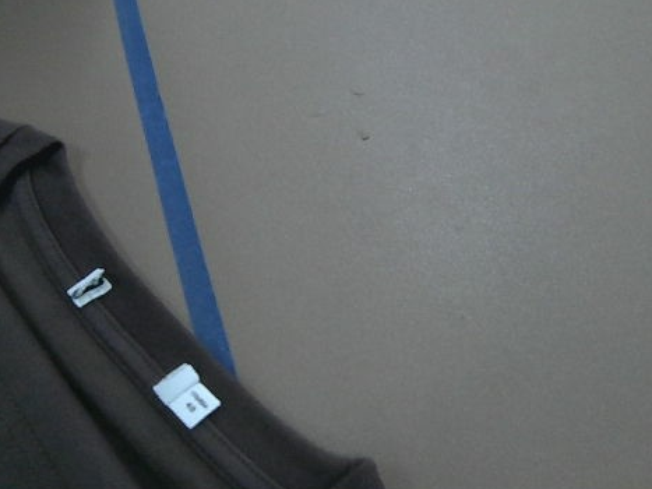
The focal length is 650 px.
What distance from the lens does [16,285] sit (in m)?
0.227

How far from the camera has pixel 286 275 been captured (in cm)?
22.1

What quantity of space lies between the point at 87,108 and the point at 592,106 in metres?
0.198

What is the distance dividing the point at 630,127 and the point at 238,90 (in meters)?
0.149

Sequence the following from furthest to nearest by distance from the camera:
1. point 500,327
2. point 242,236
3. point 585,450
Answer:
point 242,236 > point 500,327 > point 585,450

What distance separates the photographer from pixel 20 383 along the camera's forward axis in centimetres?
20.3

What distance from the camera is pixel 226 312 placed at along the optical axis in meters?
0.217

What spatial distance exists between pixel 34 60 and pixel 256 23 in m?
0.098

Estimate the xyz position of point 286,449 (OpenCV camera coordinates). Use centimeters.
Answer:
(-1.2, 6.1, 19.0)

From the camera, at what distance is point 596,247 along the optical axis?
212 millimetres

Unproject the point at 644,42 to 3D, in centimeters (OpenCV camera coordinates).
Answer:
(12.2, -7.8, 24.9)

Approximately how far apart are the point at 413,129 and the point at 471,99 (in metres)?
0.025

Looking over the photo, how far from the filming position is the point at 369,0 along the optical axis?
0.276 metres

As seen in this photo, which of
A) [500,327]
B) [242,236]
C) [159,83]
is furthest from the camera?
[159,83]

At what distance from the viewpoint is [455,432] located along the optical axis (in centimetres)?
19.0

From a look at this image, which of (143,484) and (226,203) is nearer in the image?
(143,484)

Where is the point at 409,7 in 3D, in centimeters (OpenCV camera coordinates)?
(3.5, -9.9, 27.2)

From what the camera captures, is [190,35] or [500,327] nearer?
[500,327]

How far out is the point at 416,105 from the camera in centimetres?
24.8

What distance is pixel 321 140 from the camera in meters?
0.245

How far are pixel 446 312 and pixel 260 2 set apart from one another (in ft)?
0.531

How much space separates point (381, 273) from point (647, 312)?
0.276ft

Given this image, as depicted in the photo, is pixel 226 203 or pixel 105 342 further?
pixel 226 203
